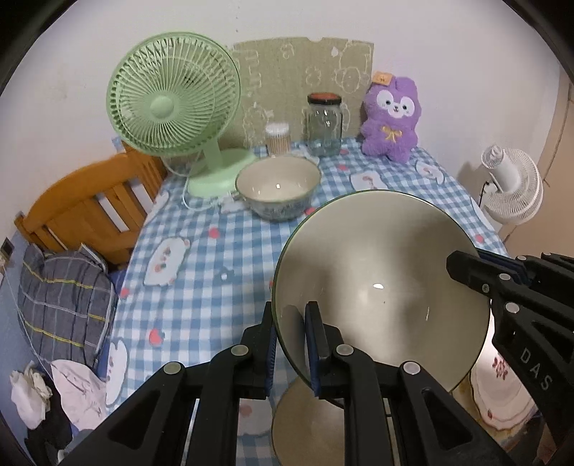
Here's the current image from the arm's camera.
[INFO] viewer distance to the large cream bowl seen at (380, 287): 15.4 cm.
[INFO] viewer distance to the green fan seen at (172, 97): 20.6 cm.
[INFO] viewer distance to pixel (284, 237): 32.9 cm.
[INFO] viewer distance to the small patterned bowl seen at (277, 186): 35.2 cm.
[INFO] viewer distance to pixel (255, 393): 6.4 cm.
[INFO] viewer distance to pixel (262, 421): 18.1 cm.
